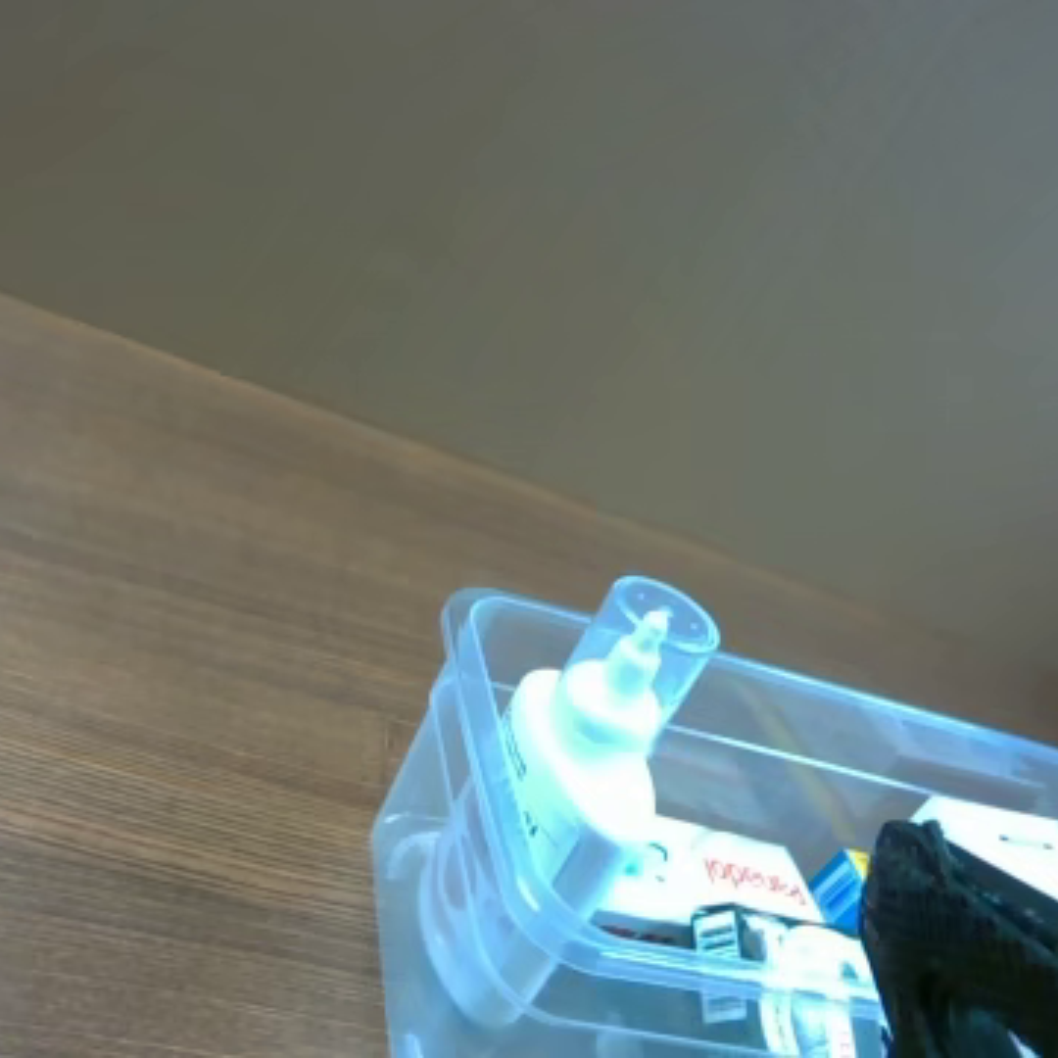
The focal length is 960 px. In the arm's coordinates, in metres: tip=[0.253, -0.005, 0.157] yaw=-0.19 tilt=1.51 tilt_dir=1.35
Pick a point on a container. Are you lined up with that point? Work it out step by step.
Container: pixel (797, 759)
Where the gripper would land if it went straight down: below the image
Error right in the image ≈ 0.210 m
Error up in the image ≈ 0.210 m
Image right, in the arm's axes = (cos(yaw), sin(yaw)) = (cos(-0.19), sin(-0.19)) = (0.982, -0.189)
Image up, in the arm's axes = (-sin(yaw), cos(yaw)) = (0.189, 0.982)
Move = error right × image right + error up × image up = 0.210 × (0.982, -0.189) + 0.210 × (0.189, 0.982) = (0.246, 0.167) m
Target = tip + move = (0.253, -0.005) + (0.246, 0.167) = (0.499, 0.162) m
Length of the move = √(0.246² + 0.167²) = 0.297 m
Lined up (within 0.02 m)? 0.297 ≥ 0.02, so no
